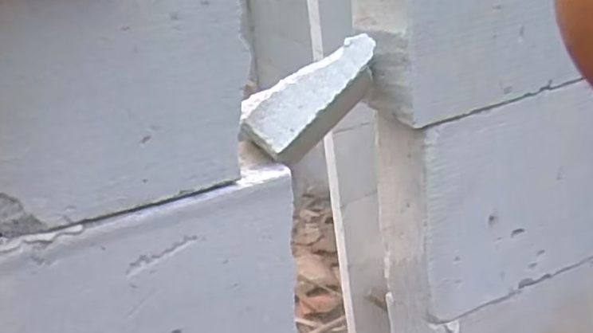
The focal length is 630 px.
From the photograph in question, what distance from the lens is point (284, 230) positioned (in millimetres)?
454

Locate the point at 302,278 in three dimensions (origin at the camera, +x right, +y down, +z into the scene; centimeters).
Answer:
(2.5, 46.8, 265.2)

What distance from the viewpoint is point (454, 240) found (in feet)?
1.80

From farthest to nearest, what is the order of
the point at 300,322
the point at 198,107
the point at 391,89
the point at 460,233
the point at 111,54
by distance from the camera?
the point at 300,322
the point at 460,233
the point at 391,89
the point at 198,107
the point at 111,54

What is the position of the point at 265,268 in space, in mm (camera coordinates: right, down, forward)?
(-23, 74, 462)

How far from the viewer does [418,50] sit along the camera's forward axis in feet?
1.52

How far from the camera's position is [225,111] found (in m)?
0.40

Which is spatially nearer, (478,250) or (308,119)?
(308,119)

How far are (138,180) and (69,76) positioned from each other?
0.251ft

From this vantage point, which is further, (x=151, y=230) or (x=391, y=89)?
(x=391, y=89)

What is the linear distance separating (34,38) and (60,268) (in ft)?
0.46

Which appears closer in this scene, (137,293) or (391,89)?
(137,293)

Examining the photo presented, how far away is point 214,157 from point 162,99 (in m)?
0.05

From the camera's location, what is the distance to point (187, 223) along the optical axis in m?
0.42

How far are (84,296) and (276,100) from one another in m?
0.18

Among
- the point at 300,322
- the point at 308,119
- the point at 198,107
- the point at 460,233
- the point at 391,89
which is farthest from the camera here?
the point at 300,322

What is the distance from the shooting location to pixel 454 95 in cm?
49.6

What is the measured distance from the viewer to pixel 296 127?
0.44 metres

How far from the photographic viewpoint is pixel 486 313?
2.011 feet

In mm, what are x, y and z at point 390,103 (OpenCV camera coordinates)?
(75, -50, 508)

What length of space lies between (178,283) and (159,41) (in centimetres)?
16.5

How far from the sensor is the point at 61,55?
1.139 ft

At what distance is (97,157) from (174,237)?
0.08 metres
